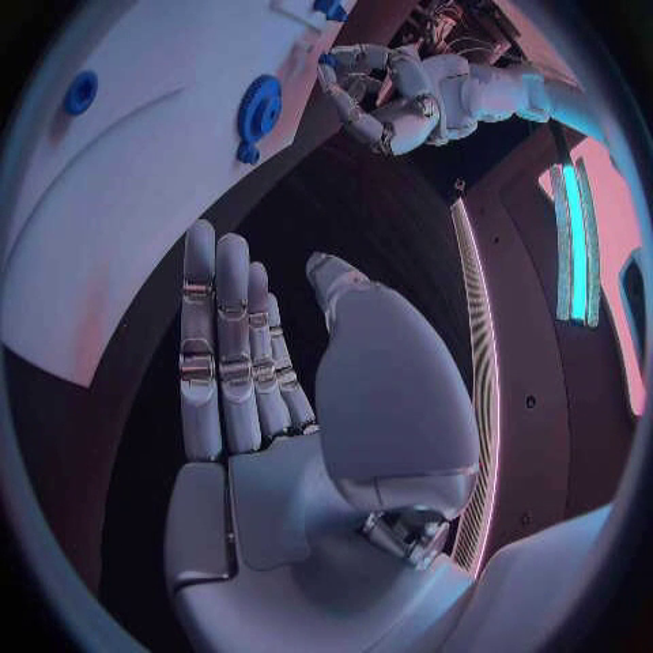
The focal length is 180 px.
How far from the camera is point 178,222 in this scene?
5.01 inches

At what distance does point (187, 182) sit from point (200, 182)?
1.9 cm

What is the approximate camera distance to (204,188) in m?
0.14

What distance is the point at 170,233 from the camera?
0.12 m

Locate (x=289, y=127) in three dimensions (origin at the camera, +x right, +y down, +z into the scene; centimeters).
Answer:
(-5.1, -24.2, 21.6)

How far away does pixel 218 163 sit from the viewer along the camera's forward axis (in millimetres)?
136

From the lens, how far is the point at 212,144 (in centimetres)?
11.3

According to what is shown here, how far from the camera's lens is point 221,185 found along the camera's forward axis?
0.526 feet

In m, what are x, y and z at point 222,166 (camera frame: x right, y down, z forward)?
(-0.101, -0.129, 0.144)

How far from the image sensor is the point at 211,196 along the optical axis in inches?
6.13

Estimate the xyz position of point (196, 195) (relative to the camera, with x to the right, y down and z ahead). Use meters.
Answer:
(-0.118, -0.098, 0.132)

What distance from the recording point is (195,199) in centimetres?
13.3

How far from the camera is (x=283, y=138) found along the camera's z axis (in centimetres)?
22.6
